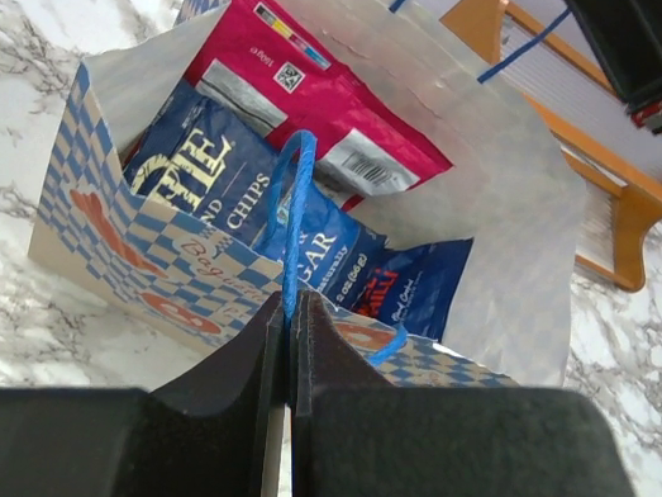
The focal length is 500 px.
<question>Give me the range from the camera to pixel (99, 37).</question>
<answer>approx. 46.5 cm</answer>
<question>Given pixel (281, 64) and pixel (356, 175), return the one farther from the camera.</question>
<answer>pixel (356, 175)</answer>
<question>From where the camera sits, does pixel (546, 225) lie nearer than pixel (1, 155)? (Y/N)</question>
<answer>Y</answer>
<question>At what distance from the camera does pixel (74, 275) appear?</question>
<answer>approx. 38.3 cm</answer>
